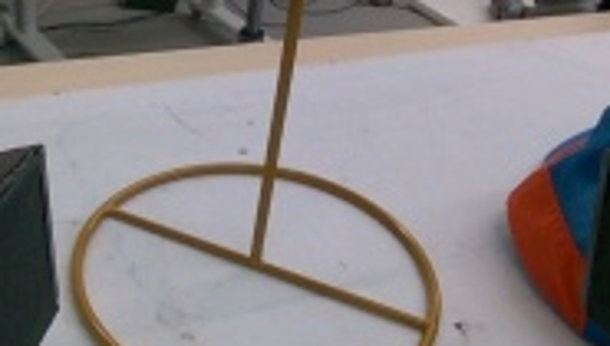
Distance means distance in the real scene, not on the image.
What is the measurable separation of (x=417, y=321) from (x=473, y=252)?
0.228ft

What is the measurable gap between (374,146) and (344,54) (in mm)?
141

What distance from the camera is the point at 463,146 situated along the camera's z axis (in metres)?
0.45

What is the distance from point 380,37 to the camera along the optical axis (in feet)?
1.97

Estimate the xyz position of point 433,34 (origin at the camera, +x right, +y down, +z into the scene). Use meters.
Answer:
(0.110, -0.121, 0.627)

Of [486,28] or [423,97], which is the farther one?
[486,28]

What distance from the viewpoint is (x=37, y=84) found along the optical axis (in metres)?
0.46

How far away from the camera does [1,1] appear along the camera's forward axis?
212.1 centimetres

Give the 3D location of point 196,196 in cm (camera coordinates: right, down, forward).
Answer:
(-5.5, 1.1, 35.9)

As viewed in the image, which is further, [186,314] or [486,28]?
[486,28]

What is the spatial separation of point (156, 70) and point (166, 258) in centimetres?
22.7

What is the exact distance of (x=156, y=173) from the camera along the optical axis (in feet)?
1.19

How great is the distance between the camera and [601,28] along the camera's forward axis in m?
0.73

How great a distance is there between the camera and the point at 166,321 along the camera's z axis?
283 millimetres

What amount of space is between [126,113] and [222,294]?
165 millimetres

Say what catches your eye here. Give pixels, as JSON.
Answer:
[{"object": "thin yellow wire stand", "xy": [262, 288]}]

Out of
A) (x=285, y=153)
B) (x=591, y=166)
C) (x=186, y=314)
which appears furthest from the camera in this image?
(x=285, y=153)

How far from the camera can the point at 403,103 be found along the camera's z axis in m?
0.49
